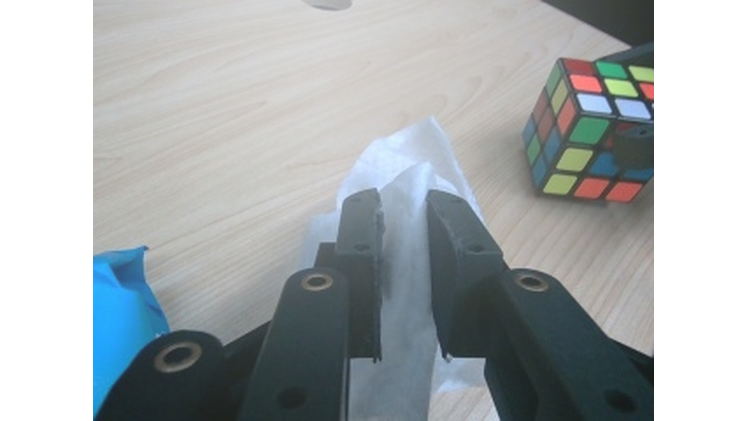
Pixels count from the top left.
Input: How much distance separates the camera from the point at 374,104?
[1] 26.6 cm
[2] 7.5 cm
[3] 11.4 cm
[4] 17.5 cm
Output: [1] 26.6 cm
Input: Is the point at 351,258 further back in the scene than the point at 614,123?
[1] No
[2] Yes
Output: [1] No
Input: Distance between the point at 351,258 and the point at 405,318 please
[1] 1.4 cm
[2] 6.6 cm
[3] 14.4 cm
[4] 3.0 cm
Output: [4] 3.0 cm
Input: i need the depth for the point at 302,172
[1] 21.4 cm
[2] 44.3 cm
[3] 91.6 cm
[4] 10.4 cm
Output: [1] 21.4 cm
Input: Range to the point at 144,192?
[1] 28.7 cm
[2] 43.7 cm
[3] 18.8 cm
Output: [3] 18.8 cm
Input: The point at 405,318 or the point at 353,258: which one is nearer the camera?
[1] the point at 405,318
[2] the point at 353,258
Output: [2] the point at 353,258
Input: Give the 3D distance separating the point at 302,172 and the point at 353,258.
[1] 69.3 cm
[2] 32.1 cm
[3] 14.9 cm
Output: [3] 14.9 cm
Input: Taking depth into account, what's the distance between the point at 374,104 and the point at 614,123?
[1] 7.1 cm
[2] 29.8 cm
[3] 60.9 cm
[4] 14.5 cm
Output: [4] 14.5 cm
